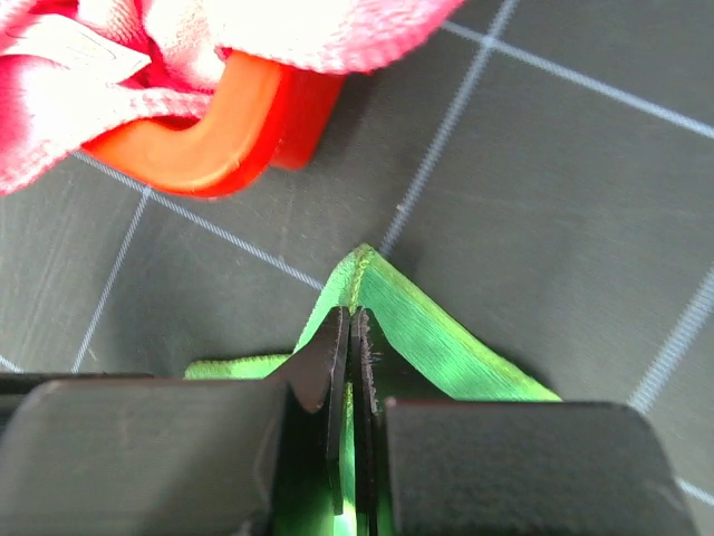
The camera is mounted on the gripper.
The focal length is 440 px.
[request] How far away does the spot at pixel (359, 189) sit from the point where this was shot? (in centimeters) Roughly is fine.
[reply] Its depth is about 17 centimeters.
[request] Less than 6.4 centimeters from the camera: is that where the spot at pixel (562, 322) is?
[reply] No.
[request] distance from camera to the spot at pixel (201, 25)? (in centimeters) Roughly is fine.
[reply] Somewhere near 11 centimeters.
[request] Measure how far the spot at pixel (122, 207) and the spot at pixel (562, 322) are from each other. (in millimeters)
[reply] I get 186 millimeters.
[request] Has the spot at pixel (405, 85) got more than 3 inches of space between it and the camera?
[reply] Yes.
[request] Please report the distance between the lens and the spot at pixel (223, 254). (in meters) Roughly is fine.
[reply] I'd estimate 0.18 meters.
